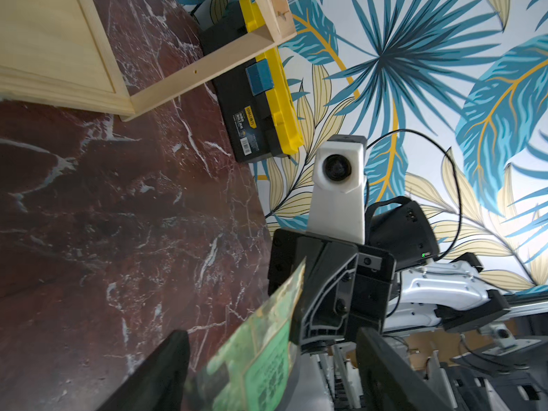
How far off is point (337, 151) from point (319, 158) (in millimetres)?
14

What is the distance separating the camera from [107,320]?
21.4cm

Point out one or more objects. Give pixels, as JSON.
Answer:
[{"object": "bag", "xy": [256, 360]}]

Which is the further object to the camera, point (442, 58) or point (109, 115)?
point (442, 58)

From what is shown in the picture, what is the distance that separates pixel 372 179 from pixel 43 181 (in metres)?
0.737

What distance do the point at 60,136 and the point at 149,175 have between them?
0.343ft

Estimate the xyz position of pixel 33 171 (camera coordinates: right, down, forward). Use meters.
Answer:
(-0.198, -0.026, 0.190)

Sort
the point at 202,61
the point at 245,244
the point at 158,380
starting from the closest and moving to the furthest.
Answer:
the point at 158,380
the point at 202,61
the point at 245,244

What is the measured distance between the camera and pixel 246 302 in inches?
19.00

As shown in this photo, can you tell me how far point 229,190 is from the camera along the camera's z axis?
55.3 cm

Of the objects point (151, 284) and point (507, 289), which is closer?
point (151, 284)

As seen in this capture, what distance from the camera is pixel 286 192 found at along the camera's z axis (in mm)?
800

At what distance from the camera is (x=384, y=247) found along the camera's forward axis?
0.797 feet

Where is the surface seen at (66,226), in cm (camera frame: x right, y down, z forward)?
(-18.2, 1.7, 20.2)

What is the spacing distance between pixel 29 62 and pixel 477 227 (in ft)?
3.160

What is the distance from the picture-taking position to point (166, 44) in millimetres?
448

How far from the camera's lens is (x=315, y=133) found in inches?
29.39

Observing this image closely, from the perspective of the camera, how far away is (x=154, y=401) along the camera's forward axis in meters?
0.068
